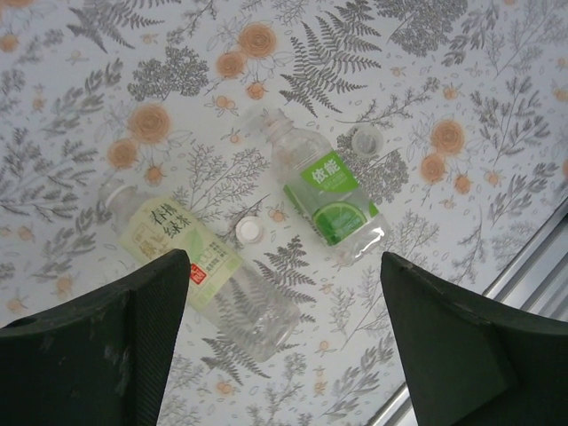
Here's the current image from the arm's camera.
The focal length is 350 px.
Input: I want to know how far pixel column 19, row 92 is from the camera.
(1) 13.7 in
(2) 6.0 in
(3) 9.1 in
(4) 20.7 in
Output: (1) 13.7 in
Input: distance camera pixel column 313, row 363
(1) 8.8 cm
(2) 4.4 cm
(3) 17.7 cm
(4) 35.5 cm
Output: (4) 35.5 cm
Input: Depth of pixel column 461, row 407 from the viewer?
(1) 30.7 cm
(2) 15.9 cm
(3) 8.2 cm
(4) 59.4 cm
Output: (3) 8.2 cm
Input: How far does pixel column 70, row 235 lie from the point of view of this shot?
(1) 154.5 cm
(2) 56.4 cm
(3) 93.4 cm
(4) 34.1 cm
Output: (4) 34.1 cm
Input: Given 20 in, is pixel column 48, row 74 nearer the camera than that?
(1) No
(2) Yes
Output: (2) Yes
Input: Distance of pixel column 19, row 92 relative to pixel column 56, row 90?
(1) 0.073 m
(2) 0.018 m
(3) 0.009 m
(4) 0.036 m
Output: (4) 0.036 m
